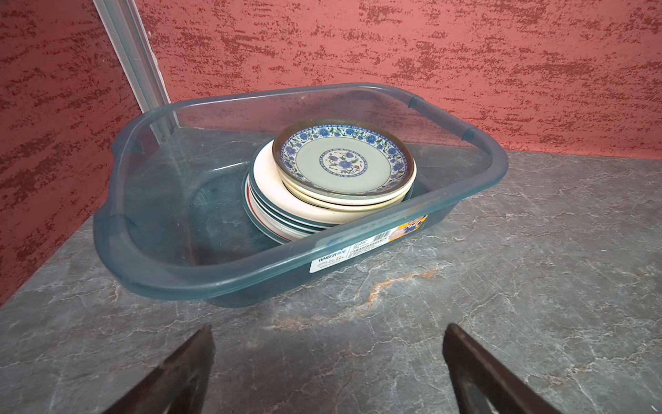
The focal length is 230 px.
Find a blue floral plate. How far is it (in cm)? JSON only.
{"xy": [343, 158], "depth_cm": 26.6}
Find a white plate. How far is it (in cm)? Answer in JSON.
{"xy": [265, 170], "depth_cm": 25.6}
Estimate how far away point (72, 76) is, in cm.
28.2
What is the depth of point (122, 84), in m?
0.353
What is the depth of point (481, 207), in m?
0.309
